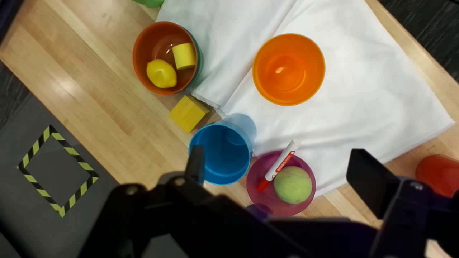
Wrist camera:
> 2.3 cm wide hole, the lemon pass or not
no
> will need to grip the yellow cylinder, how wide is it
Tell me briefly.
The true width of the yellow cylinder is 3.8 cm.
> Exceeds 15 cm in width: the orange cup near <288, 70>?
no
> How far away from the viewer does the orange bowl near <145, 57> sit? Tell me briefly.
From the lens, the orange bowl near <145, 57> is about 47.5 cm away.
